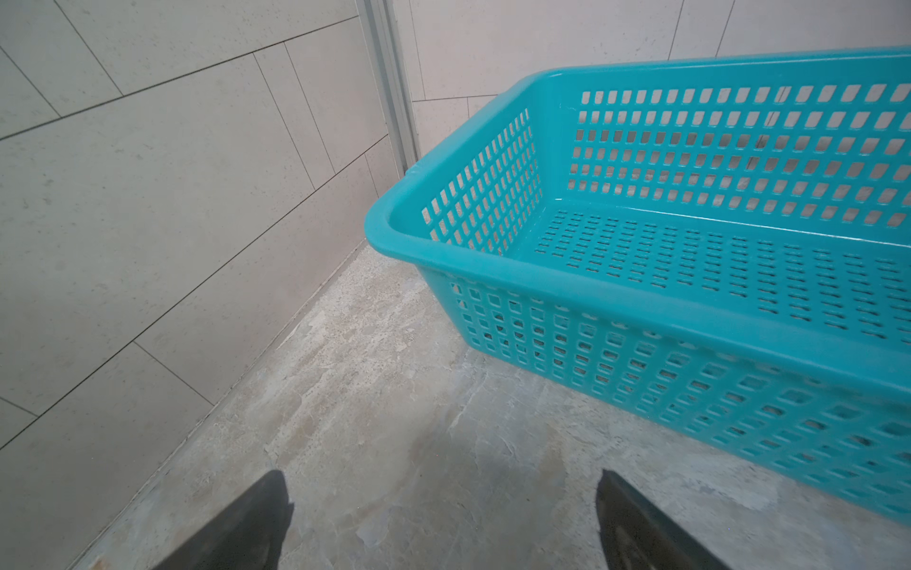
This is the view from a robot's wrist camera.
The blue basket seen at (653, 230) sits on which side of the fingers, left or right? Right.
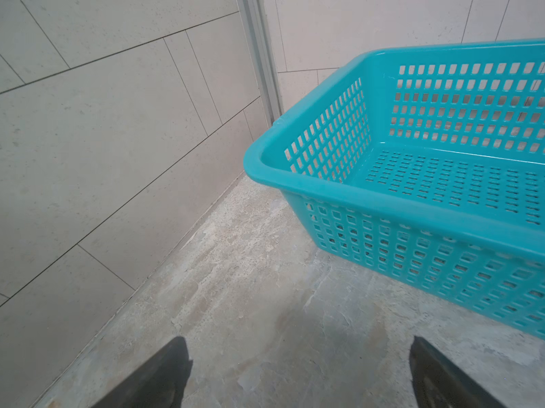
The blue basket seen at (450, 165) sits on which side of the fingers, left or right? Right.
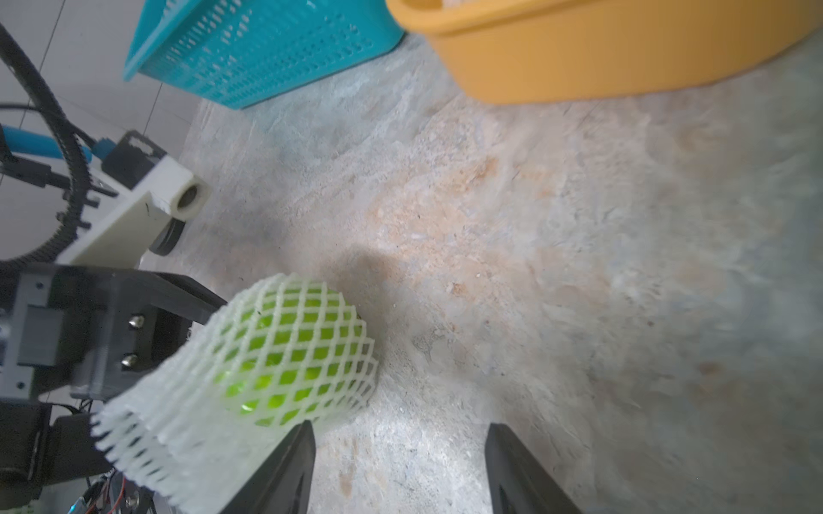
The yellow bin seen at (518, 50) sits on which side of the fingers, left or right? Right.
